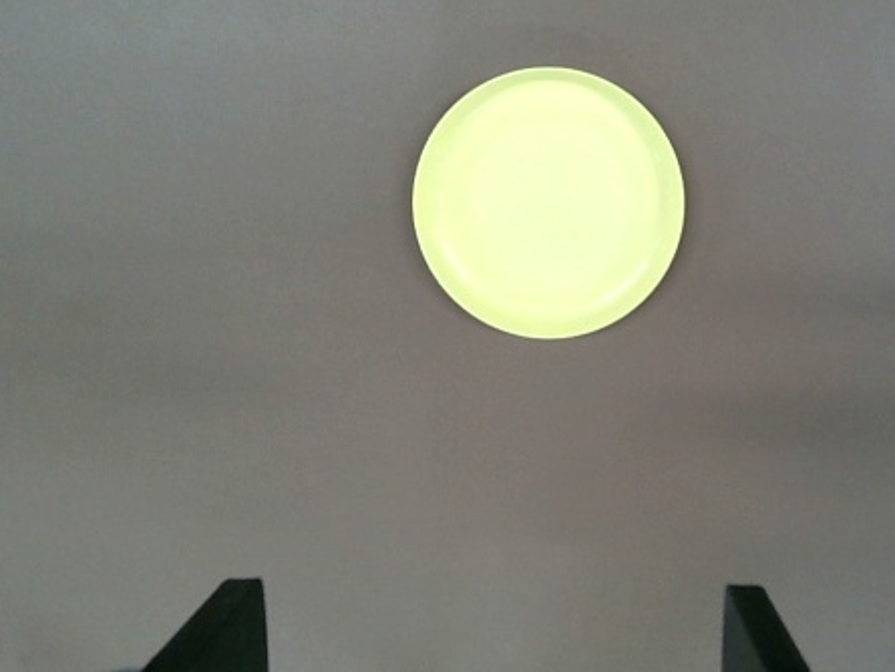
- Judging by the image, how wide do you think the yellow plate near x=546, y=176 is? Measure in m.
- Around 0.183 m.
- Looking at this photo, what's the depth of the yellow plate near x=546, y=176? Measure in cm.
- Around 53.4 cm.
